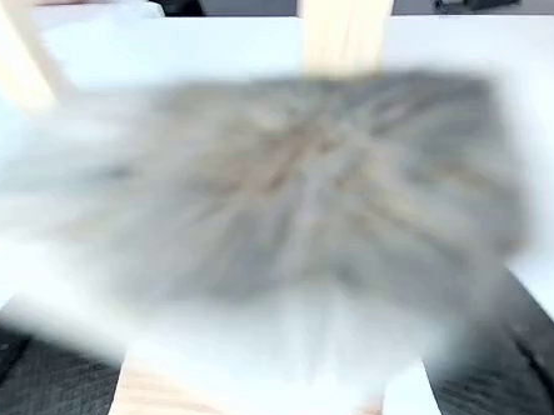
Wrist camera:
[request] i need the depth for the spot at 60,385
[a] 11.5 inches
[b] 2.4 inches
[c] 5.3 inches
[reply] [b]
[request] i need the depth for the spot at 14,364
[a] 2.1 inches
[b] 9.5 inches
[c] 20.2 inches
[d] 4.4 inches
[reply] [a]
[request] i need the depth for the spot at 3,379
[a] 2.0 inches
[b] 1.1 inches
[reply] [a]
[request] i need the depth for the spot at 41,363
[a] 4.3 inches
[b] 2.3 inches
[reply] [b]
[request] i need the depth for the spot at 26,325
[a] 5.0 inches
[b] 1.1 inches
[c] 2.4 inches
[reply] [c]
